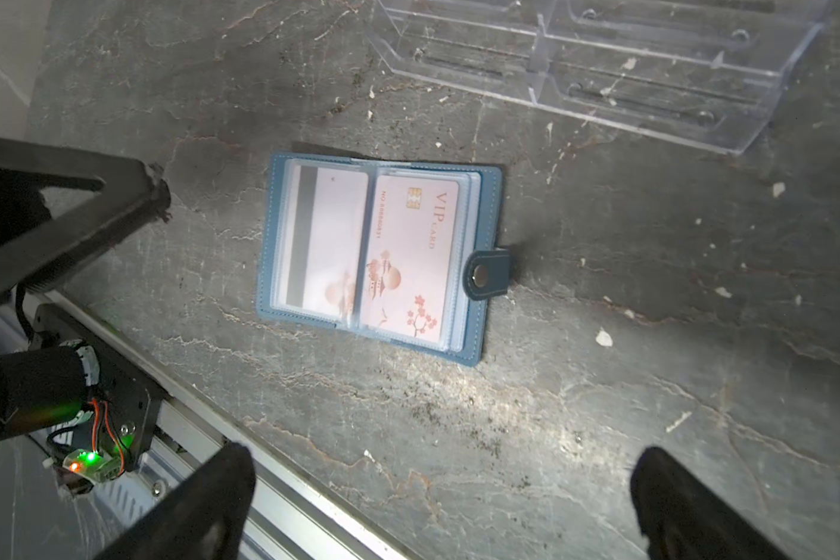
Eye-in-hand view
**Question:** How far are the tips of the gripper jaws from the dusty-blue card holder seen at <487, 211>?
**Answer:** Looks like 0.142 m.

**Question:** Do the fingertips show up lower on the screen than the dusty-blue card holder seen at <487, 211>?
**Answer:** Yes.

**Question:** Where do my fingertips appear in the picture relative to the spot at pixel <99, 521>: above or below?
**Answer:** The fingertips appear above the spot at pixel <99, 521> in the picture.

